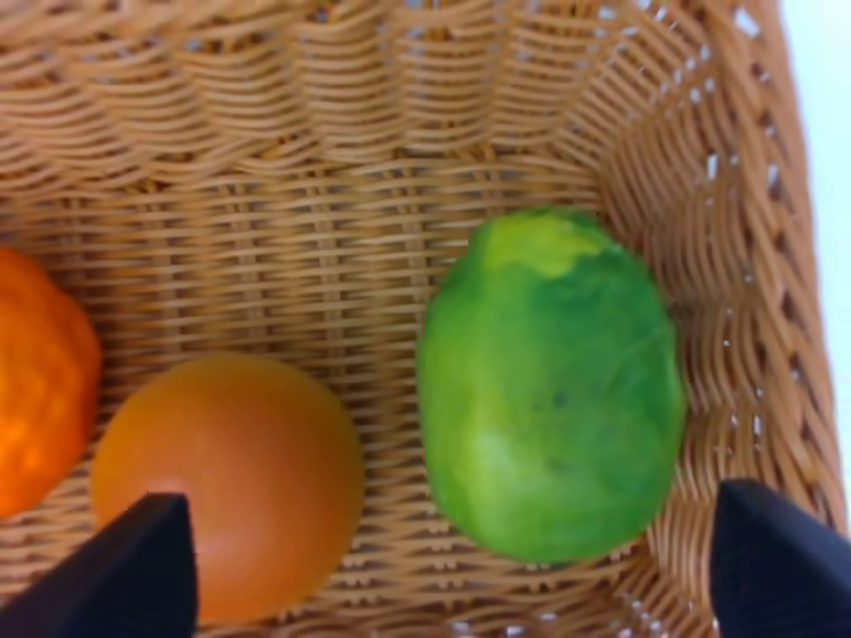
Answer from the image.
<question>As the camera sees it, on which side, left or right, is the green fruit at 551,386 free to be touched without a sideways swipe also catching the orange at 241,432? Answer in JSON.</question>
<answer>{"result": "right"}</answer>
<question>Suppose the orange at 241,432 was accidentally set down in the green fruit at 551,386's spot. To return it, should it go left or right in this view? Answer in JSON.</question>
<answer>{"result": "left"}</answer>
<question>Which way should the wrist camera pan, right or left, to bring the orange-tan basket at 258,176 to the middle of the image? Answer in JSON.</question>
<answer>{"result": "left"}</answer>
